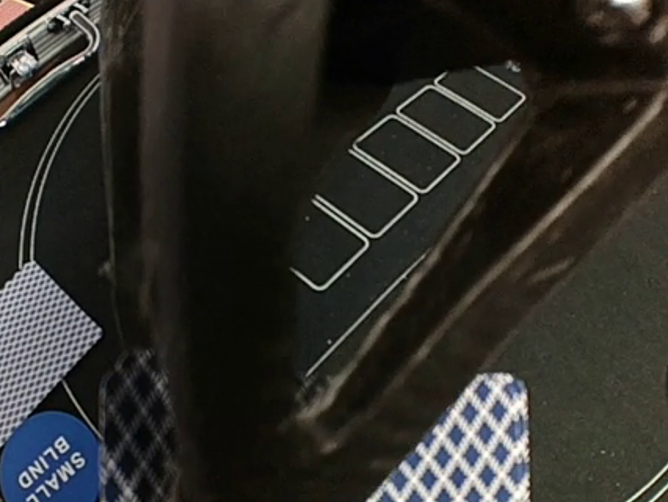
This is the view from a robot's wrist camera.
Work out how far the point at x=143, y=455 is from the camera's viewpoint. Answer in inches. Roughly 2.3 in
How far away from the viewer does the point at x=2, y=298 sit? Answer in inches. Roughly 8.5 in
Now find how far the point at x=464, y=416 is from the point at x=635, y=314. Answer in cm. Roughly 18.8 cm
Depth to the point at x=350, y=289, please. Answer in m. Roughly 0.219 m
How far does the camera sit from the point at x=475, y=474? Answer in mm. Roughly 68 mm
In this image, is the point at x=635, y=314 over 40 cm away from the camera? No
